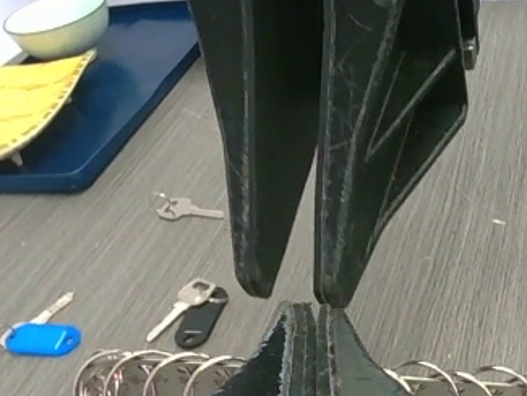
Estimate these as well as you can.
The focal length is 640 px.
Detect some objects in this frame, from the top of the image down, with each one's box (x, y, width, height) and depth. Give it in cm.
1. silver key: [156, 198, 69, 23], 47.1 cm
2. silver key: [146, 278, 70, 64], 40.0 cm
3. black key fob: [175, 287, 54, 64], 37.7 cm
4. blue key tag: [5, 323, 76, 34], 38.7 cm

